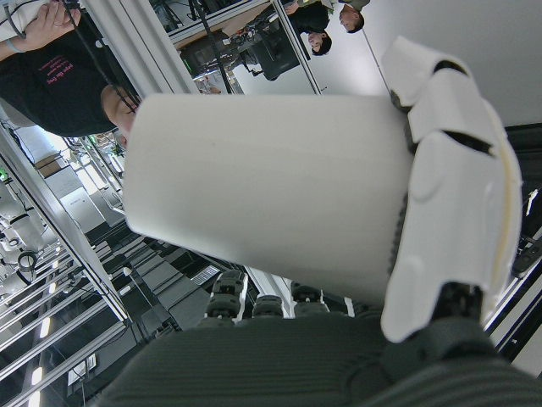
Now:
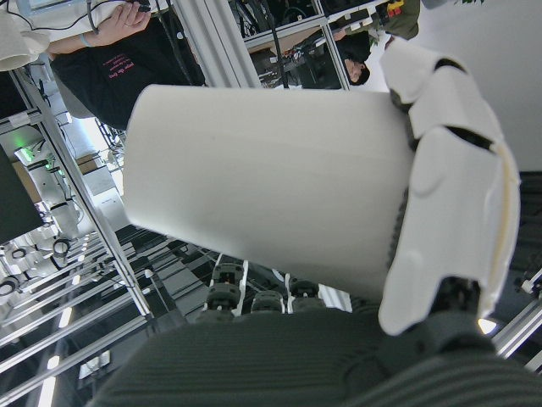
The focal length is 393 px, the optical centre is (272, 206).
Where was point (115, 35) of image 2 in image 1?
[45, 37]
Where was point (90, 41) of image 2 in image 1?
[18, 46]
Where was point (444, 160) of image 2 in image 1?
moved
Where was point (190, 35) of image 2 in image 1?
[109, 42]
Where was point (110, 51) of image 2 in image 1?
[44, 54]
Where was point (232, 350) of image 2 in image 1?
on the gripper
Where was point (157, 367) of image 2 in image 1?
on the gripper
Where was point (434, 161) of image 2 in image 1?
moved
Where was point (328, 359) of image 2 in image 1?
on the gripper
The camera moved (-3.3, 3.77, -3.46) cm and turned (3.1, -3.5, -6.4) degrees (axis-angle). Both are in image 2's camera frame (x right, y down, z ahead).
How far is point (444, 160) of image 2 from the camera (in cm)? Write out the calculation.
Same point in image 1: it moved, so can't triangulate
Depth by eye ≈ 8.2 cm
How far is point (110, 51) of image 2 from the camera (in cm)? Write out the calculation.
Same point in image 1: (44, 54)
Lens distortion: small
With the camera's turn undone = (44, 54) rotated by (-3.1, 3.5, 6.4) degrees = (95, 60)
Shift in x = 95 - 110 = -15 px
Pixels from centre = 95 - 272 = -177 px
Depth = (focal length × move right - pixels from centre × move ahead) / shift = (393 × (-3.3) - (-177) × (-3.46)) / (-15) = (-1296.9 - 612.42) / (-15) = -1909.32 / (-15) = 127.3 cm
